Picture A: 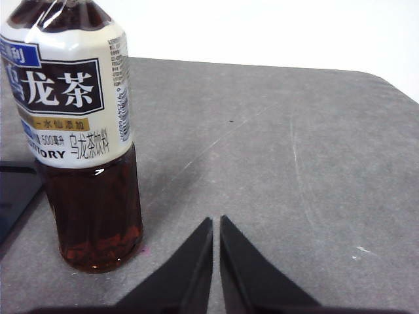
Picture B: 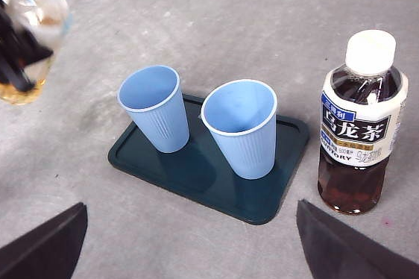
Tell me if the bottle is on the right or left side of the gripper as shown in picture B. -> right
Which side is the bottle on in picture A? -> left
